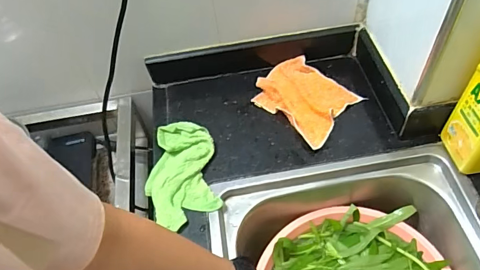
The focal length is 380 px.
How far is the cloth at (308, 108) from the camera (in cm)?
66.3
